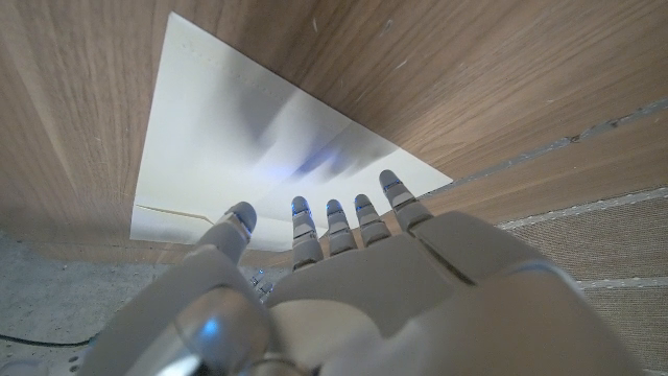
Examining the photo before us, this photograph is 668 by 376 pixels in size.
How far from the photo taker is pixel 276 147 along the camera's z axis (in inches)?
7.81

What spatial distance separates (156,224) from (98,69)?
306mm

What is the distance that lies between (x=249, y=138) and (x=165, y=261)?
2.226 feet

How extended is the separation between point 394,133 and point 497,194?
23.5cm

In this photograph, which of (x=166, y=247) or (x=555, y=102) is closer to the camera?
(x=555, y=102)

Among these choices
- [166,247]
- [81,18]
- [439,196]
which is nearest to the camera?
[81,18]

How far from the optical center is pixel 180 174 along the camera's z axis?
0.763ft

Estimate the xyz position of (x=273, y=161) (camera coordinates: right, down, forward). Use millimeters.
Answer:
(-51, -28, 218)

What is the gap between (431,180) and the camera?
271mm

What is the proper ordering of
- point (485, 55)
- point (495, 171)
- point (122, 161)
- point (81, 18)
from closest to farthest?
point (81, 18), point (485, 55), point (122, 161), point (495, 171)

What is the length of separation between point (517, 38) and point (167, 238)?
21.60 inches

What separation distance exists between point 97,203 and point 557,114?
0.476m

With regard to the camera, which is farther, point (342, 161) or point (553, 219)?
point (553, 219)

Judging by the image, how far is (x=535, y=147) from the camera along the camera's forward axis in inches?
8.63

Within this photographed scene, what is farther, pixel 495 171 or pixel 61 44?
pixel 495 171

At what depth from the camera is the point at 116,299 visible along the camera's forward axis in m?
0.652

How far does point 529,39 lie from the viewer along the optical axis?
0.123 meters

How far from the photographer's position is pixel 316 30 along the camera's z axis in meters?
0.114

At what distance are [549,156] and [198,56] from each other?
31.3 centimetres

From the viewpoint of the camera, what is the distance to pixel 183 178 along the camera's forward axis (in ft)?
0.783

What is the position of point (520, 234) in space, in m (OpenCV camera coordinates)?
(0.364, 0.072, 0.444)

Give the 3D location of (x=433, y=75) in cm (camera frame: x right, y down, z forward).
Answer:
(6.3, -6.5, 14.1)

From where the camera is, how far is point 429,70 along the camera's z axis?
0.137 m
